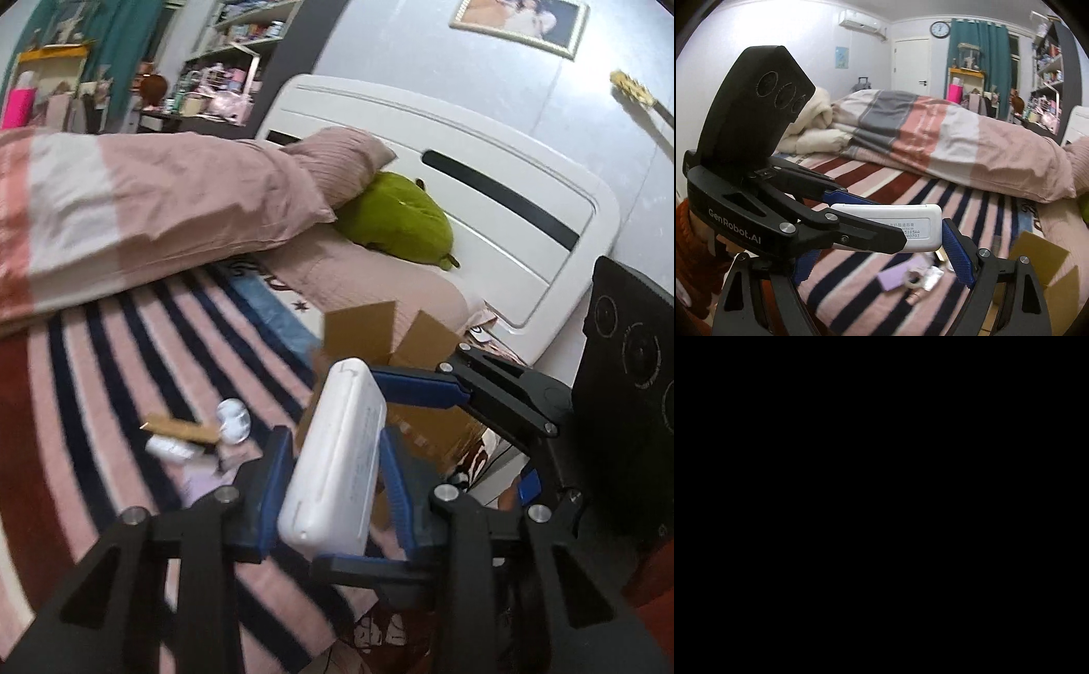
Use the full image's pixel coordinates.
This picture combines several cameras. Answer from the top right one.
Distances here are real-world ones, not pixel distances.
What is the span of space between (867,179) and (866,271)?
0.337 meters

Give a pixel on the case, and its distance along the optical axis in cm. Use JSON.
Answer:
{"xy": [916, 228], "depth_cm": 10.0}

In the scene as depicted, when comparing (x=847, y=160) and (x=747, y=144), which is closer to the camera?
(x=747, y=144)

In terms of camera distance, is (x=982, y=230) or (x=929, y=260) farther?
(x=982, y=230)

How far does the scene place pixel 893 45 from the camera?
8.635ft

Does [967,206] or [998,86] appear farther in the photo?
[998,86]

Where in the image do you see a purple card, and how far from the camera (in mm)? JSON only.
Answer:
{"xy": [895, 279], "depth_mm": 243}

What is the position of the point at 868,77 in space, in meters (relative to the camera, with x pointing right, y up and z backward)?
(-0.241, 1.886, -2.627)

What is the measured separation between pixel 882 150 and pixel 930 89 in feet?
9.069

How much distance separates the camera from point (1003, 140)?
458mm

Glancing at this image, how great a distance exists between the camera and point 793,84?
3.60 inches

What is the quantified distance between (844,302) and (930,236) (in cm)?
24.3

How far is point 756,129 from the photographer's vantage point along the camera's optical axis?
0.259ft

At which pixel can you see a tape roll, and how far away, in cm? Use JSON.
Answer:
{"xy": [914, 280], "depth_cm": 23.5}

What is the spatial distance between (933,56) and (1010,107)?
1.707 metres

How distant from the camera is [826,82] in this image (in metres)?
2.079

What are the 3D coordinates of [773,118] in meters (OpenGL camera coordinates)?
(-0.080, 0.043, -0.093)

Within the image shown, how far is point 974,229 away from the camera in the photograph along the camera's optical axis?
14.53 inches

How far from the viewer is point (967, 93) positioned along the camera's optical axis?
7.017 ft

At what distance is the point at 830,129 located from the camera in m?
0.742
